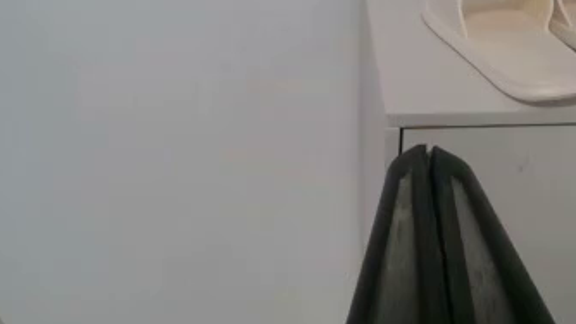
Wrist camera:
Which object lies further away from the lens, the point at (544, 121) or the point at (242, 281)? the point at (242, 281)
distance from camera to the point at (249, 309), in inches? 27.8 inches
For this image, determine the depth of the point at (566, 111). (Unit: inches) 11.1 inches
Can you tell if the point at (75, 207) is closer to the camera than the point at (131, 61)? no
